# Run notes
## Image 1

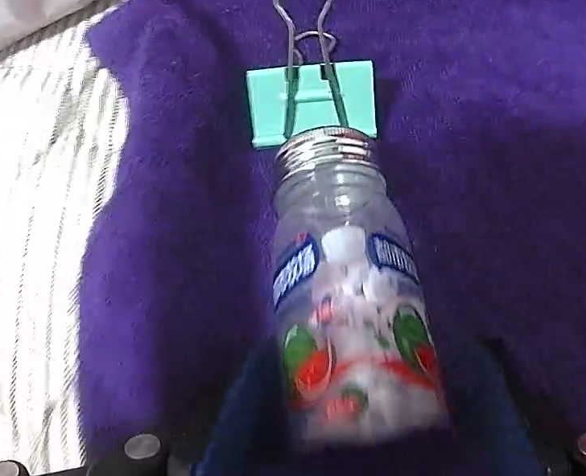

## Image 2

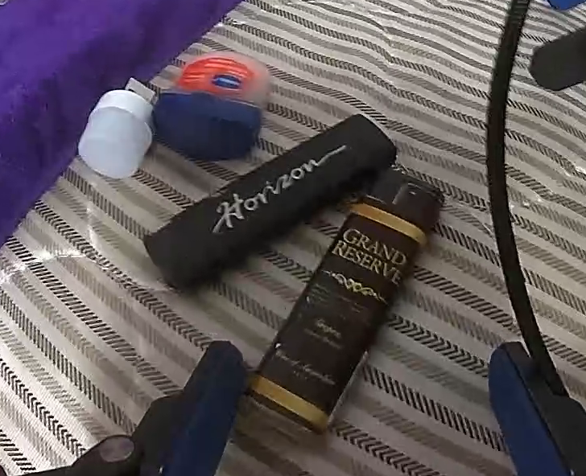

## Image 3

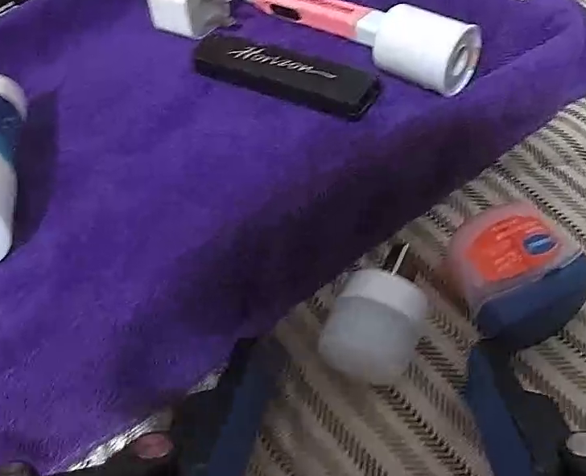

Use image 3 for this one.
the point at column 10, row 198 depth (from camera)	15.1 cm.
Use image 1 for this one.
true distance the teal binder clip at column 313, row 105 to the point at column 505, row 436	11.5 cm.
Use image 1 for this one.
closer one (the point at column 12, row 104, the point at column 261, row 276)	The point at column 261, row 276.
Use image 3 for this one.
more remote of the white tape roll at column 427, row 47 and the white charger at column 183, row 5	The white charger.
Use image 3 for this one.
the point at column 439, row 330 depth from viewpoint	12.7 cm.
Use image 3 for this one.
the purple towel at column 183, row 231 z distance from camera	15.3 cm.
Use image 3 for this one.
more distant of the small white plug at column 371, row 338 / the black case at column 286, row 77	The black case.
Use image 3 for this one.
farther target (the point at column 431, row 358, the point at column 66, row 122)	The point at column 66, row 122.
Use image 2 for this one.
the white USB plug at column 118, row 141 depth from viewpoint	14.7 cm.
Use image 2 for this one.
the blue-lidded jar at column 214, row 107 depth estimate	14.8 cm.
